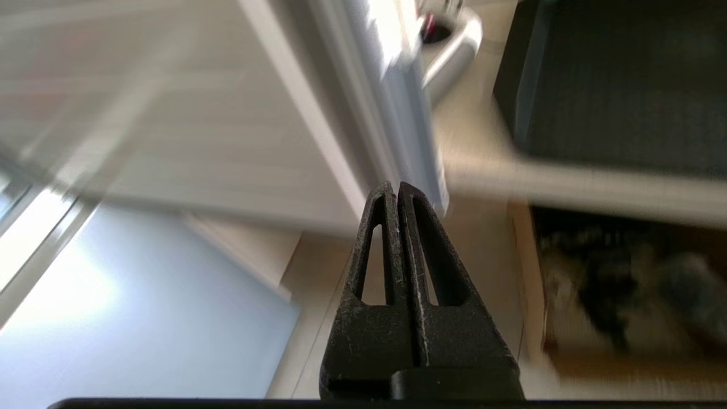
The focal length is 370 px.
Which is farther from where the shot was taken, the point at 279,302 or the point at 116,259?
the point at 279,302

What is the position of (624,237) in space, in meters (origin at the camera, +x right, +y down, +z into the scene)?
(0.787, 0.103, 1.106)

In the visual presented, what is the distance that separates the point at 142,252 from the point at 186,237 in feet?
0.330

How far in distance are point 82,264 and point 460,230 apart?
1077 mm

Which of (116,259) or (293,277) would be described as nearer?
(116,259)

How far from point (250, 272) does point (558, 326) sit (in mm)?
878

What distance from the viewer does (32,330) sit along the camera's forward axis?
1.860 ft

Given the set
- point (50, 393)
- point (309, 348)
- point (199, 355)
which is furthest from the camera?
point (309, 348)

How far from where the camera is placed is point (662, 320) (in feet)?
3.233

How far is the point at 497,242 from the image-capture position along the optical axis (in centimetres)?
125.8

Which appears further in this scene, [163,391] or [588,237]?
[588,237]

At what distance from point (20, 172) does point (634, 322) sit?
1402 mm

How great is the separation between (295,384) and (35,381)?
71.5 cm

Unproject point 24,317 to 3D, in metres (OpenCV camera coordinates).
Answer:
(-0.517, 0.175, 0.559)

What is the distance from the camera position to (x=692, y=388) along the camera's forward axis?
895mm

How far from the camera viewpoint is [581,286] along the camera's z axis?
42.44 inches

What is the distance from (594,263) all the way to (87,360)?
1.264 m

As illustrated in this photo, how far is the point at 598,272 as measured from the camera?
1079 millimetres

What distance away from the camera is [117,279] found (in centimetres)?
67.6

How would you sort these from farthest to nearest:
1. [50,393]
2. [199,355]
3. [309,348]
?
1. [309,348]
2. [199,355]
3. [50,393]

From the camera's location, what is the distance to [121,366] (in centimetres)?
69.8

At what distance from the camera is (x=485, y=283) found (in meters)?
1.180

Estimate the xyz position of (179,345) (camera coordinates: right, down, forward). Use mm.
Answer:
(-410, 316, 811)
